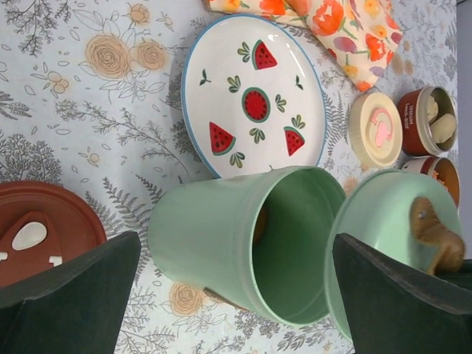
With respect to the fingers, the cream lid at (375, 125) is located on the right.
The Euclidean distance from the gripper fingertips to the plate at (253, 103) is 27.4 centimetres.
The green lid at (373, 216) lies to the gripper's right.
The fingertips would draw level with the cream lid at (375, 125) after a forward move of 33.2 centimetres.
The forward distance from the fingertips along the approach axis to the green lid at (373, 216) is 2.0 centimetres.
